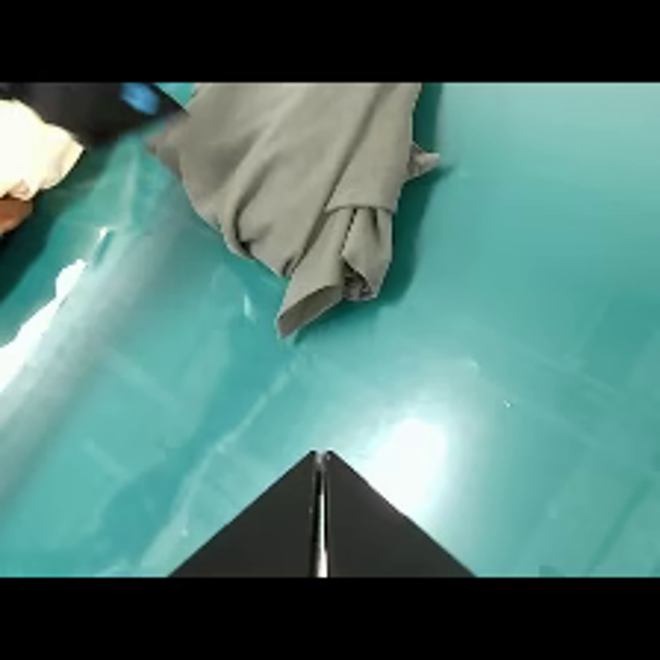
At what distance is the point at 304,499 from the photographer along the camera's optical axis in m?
0.136

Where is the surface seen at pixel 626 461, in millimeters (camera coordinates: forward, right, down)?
(393, 197, 55)

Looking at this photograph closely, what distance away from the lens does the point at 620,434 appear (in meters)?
0.398

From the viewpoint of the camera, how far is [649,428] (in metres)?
0.392

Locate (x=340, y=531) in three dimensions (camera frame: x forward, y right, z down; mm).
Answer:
(124, 10, 30)

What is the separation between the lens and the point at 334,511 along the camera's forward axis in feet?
0.432

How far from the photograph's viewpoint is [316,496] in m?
0.141

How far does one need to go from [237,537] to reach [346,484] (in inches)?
1.30

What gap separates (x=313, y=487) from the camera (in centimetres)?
14.3

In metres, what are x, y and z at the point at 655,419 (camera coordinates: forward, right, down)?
(0.392, 0.213, 0.031)

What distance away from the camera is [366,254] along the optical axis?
42.9cm

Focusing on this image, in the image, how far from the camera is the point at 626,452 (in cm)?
39.4

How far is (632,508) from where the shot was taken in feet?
1.266
